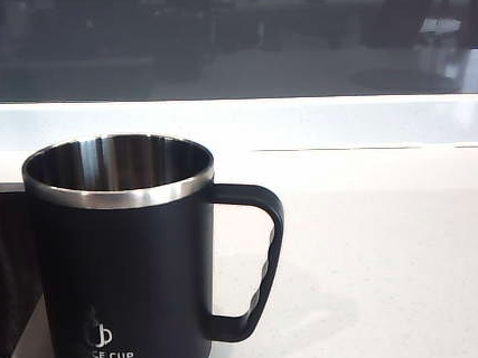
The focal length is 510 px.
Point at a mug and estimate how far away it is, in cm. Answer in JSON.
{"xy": [120, 204], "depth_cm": 18.9}
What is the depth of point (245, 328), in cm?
24.5
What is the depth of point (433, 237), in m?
0.389
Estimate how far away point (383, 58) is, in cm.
56.9
